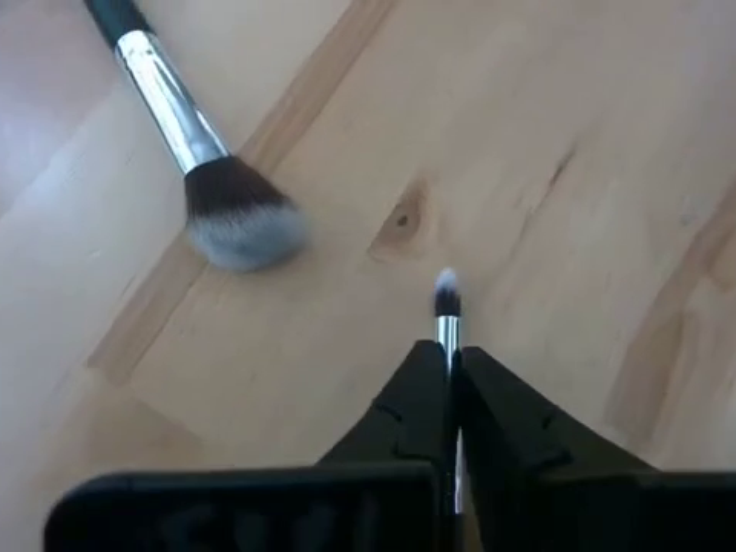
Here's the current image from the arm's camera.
1. What's the z-distance of the thin silver-ferruled brush located at 446,313 from the camera? (Unit: centimeters) No need to be exact.
10 cm
2. how far away is the fluffy grey-tipped brush located at 193,146 from the camera in this shot
(Unit: centimeters) No need to be exact.
11 cm
3. At what distance from the camera does the point at 189,327 appear? (Unit: centimeters) No need to be exact.
11 cm
4. Give the 3D distance separating the point at 410,129 and the thin silver-ferruled brush located at 446,313. (Unit: centimeters) No need to be exact.
4 cm
5. how far away is the point at 36,246 from the camera in this shot
(Unit: centimeters) No need to be exact.
12 cm
6. So how far away from us is the point at 410,129 in this picture? (Unit: centimeters) No need to be exact.
12 cm
